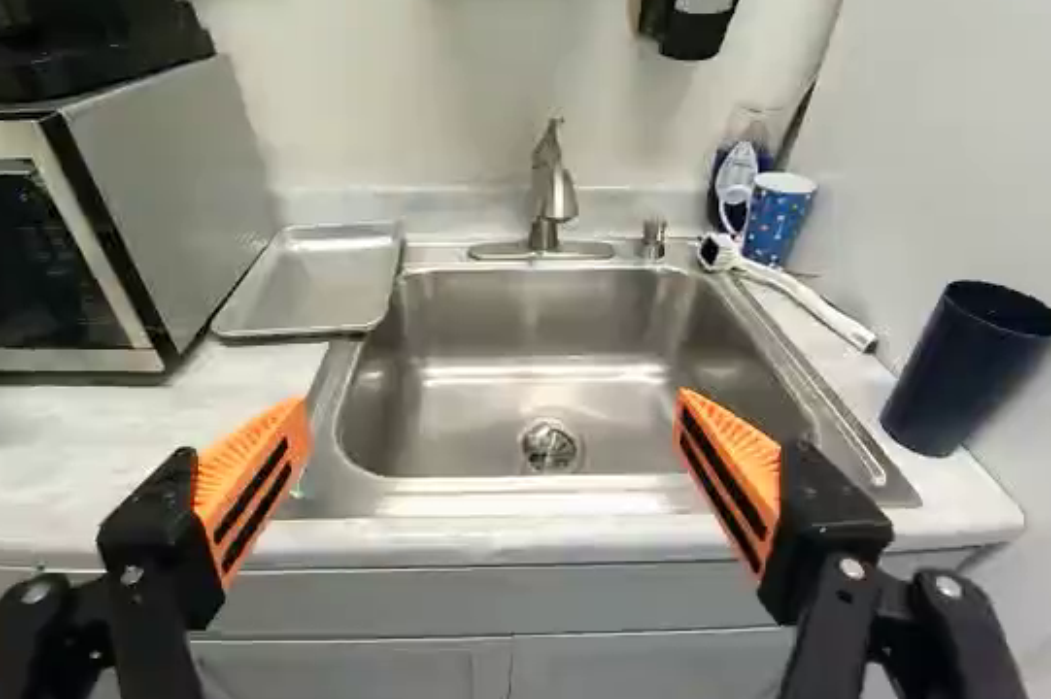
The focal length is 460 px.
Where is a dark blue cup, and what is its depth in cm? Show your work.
Position in the image: (970, 369)
Opposite edges: (927, 455), (1014, 290)
Apparent span = sqrt((1014 - 927)**2 + (455 - 290)**2) = 187 px
Actual span ~ 18.0 cm
Depth = focal length * actual span / apparent span = 460 * 18.0 / 187 = 44.3 cm
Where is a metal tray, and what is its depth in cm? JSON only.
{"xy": [315, 284], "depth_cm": 76.7}
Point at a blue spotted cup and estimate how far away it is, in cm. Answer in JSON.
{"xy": [778, 222], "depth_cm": 72.4}
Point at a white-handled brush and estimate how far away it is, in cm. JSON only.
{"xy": [801, 298], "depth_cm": 68.5}
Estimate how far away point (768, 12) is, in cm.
71.6
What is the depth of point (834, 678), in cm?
8.3
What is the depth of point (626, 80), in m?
0.77
